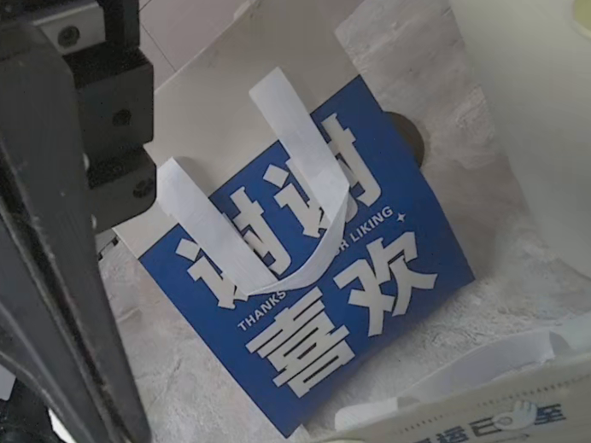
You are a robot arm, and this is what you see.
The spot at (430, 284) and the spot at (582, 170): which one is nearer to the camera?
the spot at (582, 170)
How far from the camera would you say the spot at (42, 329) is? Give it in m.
0.115 metres
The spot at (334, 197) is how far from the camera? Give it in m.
0.415 metres
